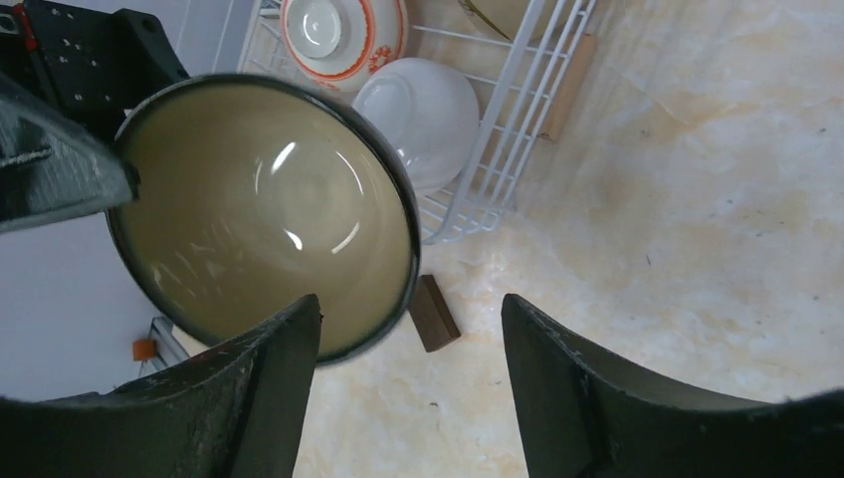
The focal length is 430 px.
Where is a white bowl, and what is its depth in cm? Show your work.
Position in the image: (343, 34)
Edge pixels: (288, 45), (405, 45)
Span in pixels = 405 - 288 = 117 px
Real span: about 9.6 cm
Distance from the camera = focal length * real span / span in pixels = 430 * 9.6 / 117 = 35.3 cm
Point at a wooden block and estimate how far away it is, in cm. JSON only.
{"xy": [435, 324], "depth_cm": 35.9}
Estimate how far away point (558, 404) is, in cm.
9.1
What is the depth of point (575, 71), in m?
0.305
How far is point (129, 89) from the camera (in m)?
0.231
